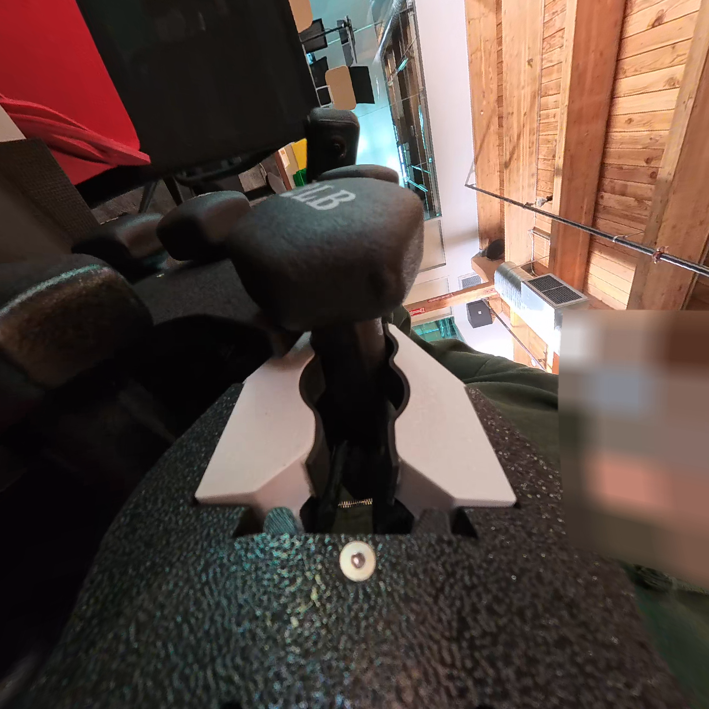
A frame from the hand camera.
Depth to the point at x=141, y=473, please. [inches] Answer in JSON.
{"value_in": 4.2}
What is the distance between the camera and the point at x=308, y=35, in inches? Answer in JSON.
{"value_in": 124.8}
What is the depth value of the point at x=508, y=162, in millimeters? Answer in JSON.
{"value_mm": 4059}
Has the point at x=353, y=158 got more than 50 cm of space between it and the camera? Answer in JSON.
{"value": false}
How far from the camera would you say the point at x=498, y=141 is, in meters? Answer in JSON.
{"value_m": 4.910}
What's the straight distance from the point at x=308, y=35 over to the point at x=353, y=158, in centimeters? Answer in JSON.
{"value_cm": 436.8}
